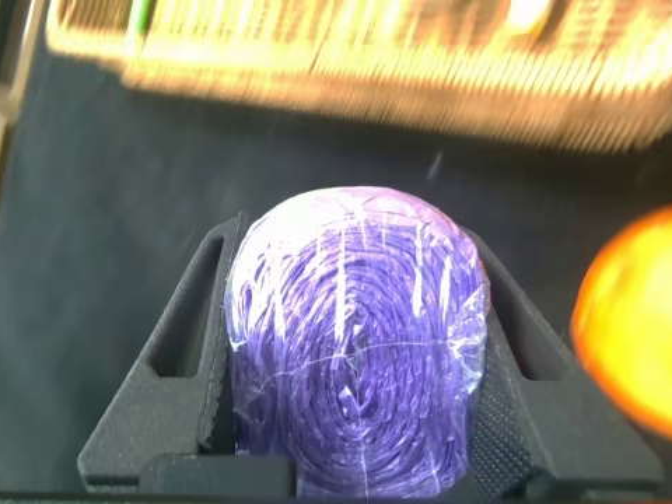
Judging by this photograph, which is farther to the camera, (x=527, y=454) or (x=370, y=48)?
(x=370, y=48)

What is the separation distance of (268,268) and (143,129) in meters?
0.335

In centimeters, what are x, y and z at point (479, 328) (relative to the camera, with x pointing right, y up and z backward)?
(2.6, -1.4, -8.5)

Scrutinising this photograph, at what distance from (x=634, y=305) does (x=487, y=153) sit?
0.362 feet

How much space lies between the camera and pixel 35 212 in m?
0.446

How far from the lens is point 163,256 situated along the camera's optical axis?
0.336 meters

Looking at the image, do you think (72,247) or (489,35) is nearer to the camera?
(489,35)

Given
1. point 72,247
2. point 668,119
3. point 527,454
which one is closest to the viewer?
point 527,454

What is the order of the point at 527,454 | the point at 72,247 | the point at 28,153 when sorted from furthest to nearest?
the point at 28,153, the point at 72,247, the point at 527,454

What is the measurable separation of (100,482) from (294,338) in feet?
0.121

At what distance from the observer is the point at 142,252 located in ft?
1.148

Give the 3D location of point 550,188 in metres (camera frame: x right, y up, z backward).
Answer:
(0.096, 0.029, -0.211)

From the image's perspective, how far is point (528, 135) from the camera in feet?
0.701

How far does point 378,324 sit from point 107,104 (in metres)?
0.410

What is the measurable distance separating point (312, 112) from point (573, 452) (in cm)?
24.9

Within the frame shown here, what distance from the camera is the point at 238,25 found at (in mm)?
311

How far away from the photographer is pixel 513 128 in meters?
0.213

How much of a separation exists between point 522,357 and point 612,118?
0.135 m

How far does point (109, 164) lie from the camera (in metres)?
0.385

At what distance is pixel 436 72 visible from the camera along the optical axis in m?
0.173

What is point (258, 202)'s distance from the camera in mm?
297

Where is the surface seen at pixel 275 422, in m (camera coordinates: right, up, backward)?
(-0.011, -0.031, -0.082)

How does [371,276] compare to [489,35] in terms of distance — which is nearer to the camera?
[371,276]
